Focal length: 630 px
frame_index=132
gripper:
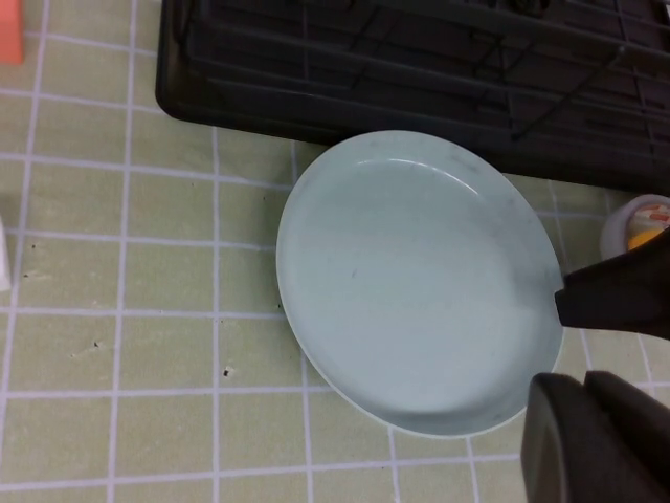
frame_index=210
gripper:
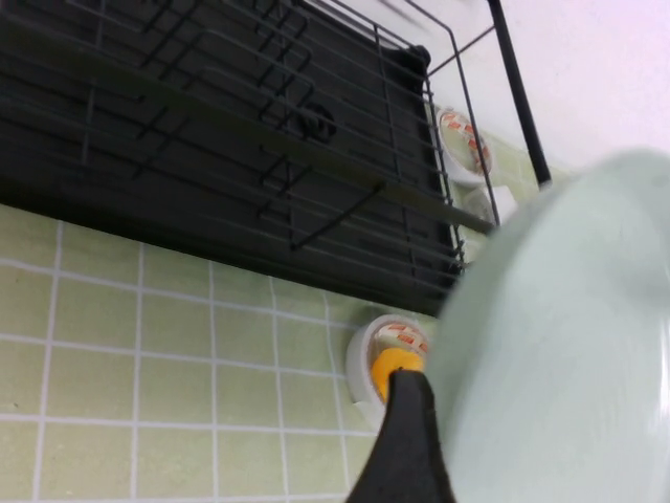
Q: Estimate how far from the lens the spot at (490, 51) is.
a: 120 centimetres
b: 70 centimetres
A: b
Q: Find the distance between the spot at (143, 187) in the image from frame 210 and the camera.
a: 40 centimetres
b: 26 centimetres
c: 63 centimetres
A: a
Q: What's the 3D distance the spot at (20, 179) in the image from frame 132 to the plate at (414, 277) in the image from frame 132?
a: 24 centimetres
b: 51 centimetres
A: a
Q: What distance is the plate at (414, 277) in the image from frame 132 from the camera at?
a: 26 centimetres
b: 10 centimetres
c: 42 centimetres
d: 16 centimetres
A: c
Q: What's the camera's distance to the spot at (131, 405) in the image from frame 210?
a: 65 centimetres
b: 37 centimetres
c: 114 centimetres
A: b
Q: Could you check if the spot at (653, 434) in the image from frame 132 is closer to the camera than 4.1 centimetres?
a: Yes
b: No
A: b
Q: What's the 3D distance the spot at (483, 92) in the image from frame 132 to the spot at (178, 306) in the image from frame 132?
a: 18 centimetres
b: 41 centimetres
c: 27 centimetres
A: c
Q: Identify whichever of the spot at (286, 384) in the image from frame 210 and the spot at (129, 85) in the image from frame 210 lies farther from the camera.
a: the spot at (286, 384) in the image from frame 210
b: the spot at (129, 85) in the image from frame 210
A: a
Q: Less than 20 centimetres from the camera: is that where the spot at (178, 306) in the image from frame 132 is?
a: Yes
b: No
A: b
